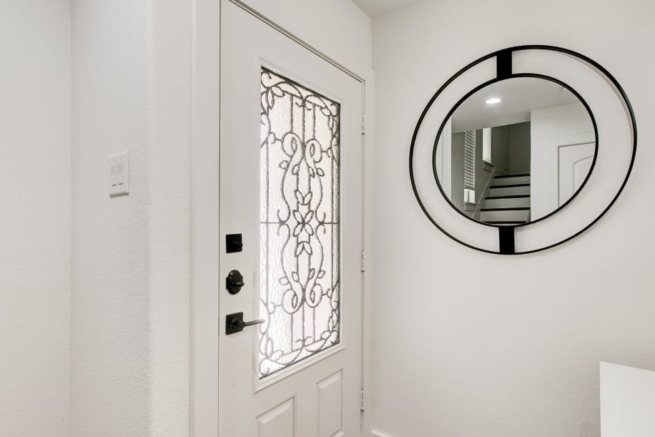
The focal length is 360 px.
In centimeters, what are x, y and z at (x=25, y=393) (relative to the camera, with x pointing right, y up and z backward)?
(-108, -63, -128)

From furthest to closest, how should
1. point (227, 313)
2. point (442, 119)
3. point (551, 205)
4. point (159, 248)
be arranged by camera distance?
point (442, 119)
point (551, 205)
point (227, 313)
point (159, 248)

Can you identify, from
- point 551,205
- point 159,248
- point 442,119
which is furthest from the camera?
point 442,119

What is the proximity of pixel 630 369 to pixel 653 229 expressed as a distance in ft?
1.74

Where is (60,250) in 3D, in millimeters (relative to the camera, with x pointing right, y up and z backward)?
(-1022, -123, -1367)

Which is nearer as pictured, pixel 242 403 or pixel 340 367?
pixel 242 403

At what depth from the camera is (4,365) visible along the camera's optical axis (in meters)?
1.24

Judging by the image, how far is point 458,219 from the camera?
1735 millimetres

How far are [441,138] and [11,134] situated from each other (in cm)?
177

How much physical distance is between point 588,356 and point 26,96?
2.38 metres

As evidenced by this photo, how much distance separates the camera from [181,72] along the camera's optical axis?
1103 millimetres

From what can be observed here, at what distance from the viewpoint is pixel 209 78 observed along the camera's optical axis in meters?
1.17

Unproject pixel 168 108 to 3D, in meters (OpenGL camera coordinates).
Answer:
(-0.47, 0.33, -1.07)

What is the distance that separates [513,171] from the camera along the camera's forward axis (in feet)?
5.33

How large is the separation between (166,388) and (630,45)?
205cm

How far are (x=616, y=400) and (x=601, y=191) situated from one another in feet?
2.66

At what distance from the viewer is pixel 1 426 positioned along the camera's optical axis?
4.02 feet

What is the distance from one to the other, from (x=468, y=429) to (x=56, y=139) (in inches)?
86.2

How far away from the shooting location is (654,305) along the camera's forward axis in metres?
1.33

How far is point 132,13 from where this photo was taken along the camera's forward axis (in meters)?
1.09

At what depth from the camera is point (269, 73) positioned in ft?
4.67

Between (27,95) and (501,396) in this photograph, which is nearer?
(27,95)

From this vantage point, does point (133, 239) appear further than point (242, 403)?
No
